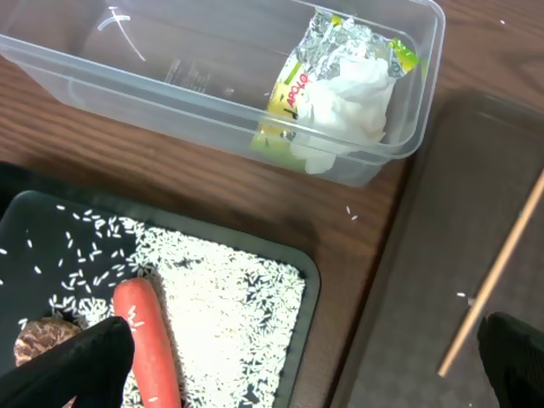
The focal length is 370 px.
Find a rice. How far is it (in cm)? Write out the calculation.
Location: (226, 300)
Edges: (180, 380), (217, 243)
Apparent span = sqrt((217 - 180)**2 + (380 - 243)**2) = 142 px
Physical span ~ 10.5 cm
Depth = focal length * physical span / apparent span = 370 * 10.5 / 142 = 27.4 cm
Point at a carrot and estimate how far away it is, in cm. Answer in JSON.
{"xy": [146, 339], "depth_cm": 25.2}
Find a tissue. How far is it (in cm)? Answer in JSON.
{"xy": [346, 92], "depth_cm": 27.2}
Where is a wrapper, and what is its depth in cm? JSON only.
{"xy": [290, 101], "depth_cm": 29.5}
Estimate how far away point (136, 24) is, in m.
0.355
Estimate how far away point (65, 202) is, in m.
0.299
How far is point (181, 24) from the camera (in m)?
0.358
